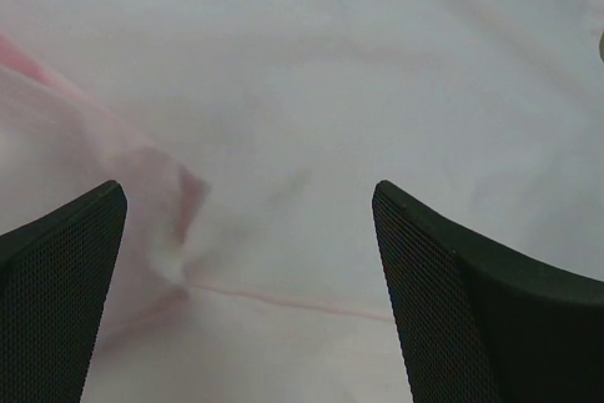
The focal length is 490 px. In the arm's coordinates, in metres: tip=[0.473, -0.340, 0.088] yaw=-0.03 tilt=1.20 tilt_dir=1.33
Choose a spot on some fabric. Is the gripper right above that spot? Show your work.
Fabric: at (306, 43)
Spot straight below the gripper: (178, 212)
Gap right in the picture ~ 0.062 m
Gap up in the picture ~ 0.090 m
Picture right, in the arm's axes = (cos(yaw), sin(yaw)) = (cos(-0.03), sin(-0.03)) = (1.000, -0.030)
Picture up, in the arm's axes = (-sin(yaw), cos(yaw)) = (0.030, 1.000)
Move = gap right * picture right + gap up * picture up = 0.062 * (1.000, -0.030) + 0.090 * (0.030, 1.000) = (0.065, 0.088) m
New position = tip + move = (0.473, -0.340) + (0.065, 0.088) = (0.538, -0.252) m
Length of the move = sqrt(0.065**2 + 0.088**2) = 0.109 m
Lined up (within 0.02 m)? 0.109 >= 0.02, so no
